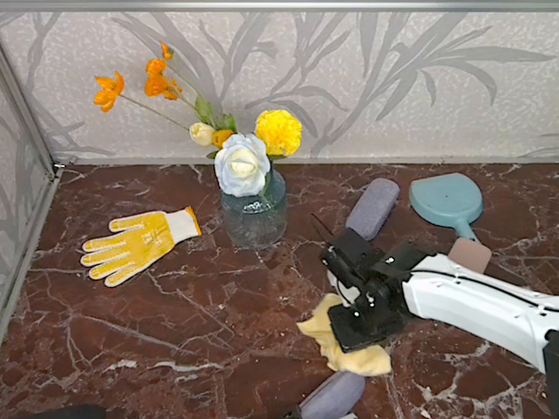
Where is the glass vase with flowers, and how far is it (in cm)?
(254, 193), 78.6 cm
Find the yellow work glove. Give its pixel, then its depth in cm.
(135, 241), 109.5 cm
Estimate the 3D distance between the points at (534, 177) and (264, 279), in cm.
63.2
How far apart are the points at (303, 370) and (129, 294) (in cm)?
35.0
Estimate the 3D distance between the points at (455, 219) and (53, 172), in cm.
87.5
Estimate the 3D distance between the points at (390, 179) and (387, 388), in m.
0.44
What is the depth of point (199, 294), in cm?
102.5
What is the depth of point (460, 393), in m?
0.91
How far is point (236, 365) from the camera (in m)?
0.94
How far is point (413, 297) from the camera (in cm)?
63.2
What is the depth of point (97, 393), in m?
0.91
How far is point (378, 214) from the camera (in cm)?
110.5
